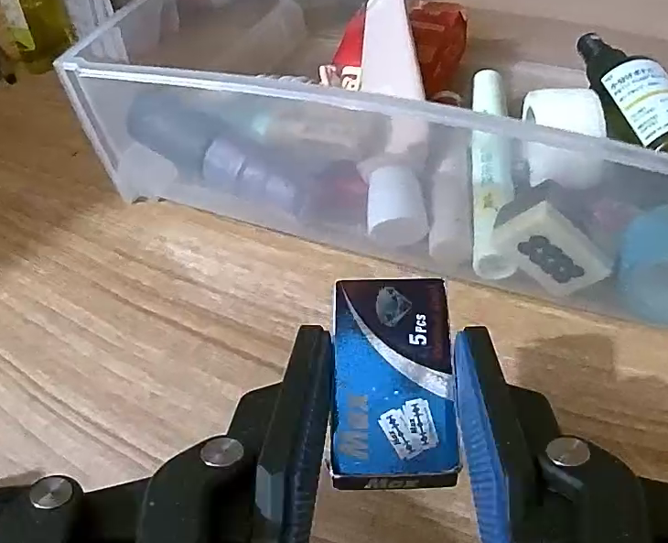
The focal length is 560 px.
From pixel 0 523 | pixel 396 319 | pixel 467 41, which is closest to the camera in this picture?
pixel 0 523

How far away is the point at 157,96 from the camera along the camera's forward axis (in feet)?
0.601

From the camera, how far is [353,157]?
0.547ft

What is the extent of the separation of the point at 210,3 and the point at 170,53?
0.124ft

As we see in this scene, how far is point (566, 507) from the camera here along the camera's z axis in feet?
0.232

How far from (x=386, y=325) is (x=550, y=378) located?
73 millimetres

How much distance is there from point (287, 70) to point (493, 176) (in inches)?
7.44

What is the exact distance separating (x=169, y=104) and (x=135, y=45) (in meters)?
0.061

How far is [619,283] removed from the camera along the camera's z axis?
0.527ft

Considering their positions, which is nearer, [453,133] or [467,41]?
[453,133]

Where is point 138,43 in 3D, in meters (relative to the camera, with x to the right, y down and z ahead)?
(-0.087, -0.096, 0.222)

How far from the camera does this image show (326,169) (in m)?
0.178

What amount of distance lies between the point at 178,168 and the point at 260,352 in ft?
0.267

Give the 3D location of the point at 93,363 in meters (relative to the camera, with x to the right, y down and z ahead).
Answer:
(-0.091, 0.036, 0.199)

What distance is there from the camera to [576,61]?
0.260 meters

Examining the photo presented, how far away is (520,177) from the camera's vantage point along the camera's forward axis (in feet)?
0.468

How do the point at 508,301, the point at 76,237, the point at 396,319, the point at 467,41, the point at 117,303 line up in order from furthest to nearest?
the point at 467,41, the point at 76,237, the point at 117,303, the point at 508,301, the point at 396,319

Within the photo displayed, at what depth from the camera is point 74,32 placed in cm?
36.2

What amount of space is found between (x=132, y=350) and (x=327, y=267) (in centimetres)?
8.0

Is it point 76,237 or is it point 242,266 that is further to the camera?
point 76,237

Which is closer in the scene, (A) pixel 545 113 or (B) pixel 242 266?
(A) pixel 545 113

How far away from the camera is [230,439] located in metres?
0.086

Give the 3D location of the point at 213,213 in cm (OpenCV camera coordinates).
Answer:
(-5.2, -2.4, 23.9)
